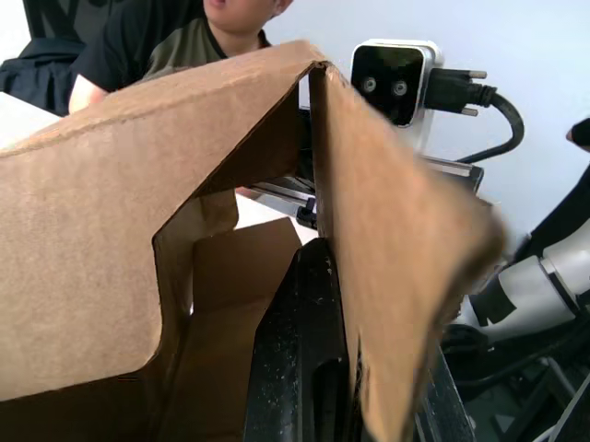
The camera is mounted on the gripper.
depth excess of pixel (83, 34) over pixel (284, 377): 85.6 cm
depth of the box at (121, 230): 5.4 cm
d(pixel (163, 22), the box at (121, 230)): 86.2 cm
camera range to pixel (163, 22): 76.3 cm
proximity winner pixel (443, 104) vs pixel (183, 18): pixel (443, 104)
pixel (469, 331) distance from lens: 35.1 cm
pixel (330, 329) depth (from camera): 6.1 cm
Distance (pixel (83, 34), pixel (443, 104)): 103.5 cm
